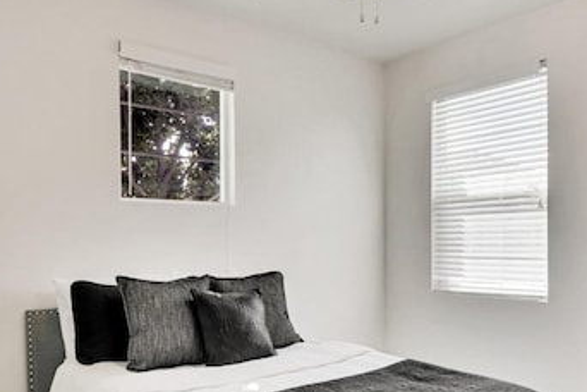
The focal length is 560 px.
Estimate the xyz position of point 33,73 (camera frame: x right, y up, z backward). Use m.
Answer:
(-1.29, 0.60, -2.97)

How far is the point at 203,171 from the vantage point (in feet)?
11.7

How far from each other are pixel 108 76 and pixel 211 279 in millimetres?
1233

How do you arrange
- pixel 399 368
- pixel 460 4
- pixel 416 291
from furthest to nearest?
1. pixel 416 291
2. pixel 460 4
3. pixel 399 368

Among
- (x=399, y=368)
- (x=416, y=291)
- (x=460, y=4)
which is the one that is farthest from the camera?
(x=416, y=291)

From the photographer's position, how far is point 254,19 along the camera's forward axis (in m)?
3.71

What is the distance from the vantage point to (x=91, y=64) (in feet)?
10.3

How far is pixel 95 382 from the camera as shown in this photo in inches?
90.0

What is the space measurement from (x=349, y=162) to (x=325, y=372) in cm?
212

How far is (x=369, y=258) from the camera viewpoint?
14.1 feet

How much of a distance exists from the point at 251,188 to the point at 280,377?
1.59 m

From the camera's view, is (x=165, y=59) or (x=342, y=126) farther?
(x=342, y=126)

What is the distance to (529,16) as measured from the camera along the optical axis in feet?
11.5

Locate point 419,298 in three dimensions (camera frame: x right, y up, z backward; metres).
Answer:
(0.94, -0.76, -4.06)

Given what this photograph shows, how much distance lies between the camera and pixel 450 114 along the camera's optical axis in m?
3.99

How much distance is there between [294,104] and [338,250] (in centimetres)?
108

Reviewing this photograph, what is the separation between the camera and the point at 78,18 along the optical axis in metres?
3.13

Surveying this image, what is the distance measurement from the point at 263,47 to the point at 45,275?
197 cm

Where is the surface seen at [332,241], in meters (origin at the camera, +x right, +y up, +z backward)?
(0.29, -0.34, -4.06)

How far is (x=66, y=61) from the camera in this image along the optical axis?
3075mm

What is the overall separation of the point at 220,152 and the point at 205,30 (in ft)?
2.39

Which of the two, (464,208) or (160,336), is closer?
(160,336)

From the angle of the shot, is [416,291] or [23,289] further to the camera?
[416,291]
